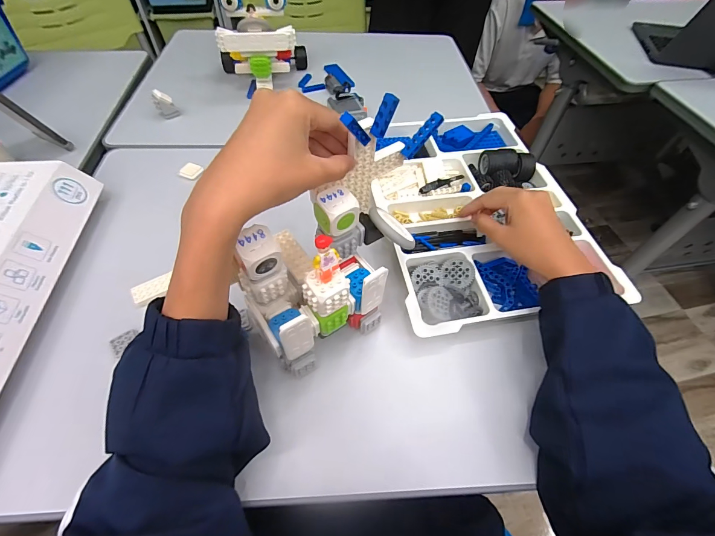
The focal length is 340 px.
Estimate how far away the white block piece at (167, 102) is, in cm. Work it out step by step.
Endpoints: (154, 89), (173, 118)
True span ~ 6.0 cm
Apparent span = sqrt((173 - 154)**2 + (118 - 89)**2) = 35 px
Distance = focal length * true span / apparent span = 340 * 6.0 / 35 = 58.3 cm
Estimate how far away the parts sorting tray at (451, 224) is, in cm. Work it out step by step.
Endpoints: (413, 331), (640, 294)
True span ~ 32.5 cm
Apparent span = sqrt((640 - 413)**2 + (331 - 294)**2) = 230 px
Distance = focal length * true span / apparent span = 340 * 32.5 / 230 = 48.0 cm
